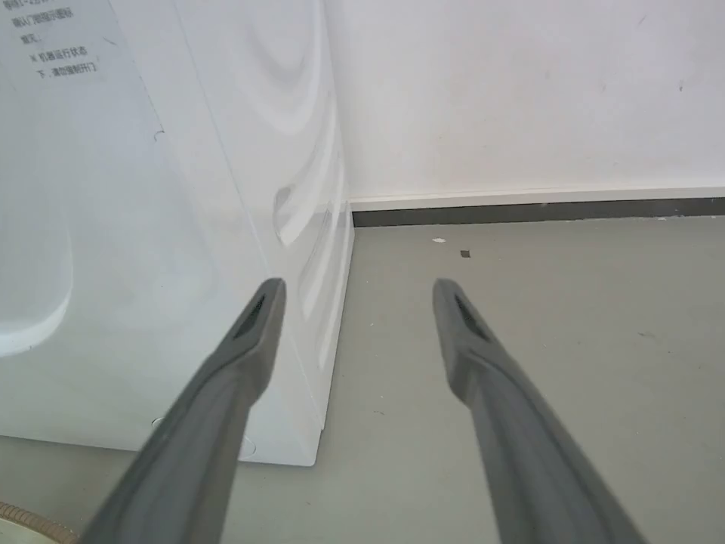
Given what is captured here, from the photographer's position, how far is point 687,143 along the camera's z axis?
0.649 m

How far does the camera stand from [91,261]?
228 millimetres

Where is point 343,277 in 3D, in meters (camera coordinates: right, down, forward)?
(-0.035, 0.010, 0.652)

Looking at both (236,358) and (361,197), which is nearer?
(236,358)

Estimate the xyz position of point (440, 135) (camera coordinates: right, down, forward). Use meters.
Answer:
(0.141, -0.249, 0.678)

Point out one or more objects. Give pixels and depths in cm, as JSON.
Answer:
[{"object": "floor", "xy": [587, 341], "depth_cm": 55.6}]

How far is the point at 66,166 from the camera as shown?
183mm

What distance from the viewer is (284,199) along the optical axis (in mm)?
342

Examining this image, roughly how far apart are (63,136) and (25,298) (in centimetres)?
20.5

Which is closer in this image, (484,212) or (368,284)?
(368,284)

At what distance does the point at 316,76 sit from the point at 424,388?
1.473 ft

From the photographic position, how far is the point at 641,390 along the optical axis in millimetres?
492

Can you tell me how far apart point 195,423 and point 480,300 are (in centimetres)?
61.9

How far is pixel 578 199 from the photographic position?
72.8 cm

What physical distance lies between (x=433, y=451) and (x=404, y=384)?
0.098m

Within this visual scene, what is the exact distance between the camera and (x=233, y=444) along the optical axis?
0.070 metres

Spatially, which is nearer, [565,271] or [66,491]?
[66,491]

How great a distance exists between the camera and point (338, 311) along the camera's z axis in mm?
595
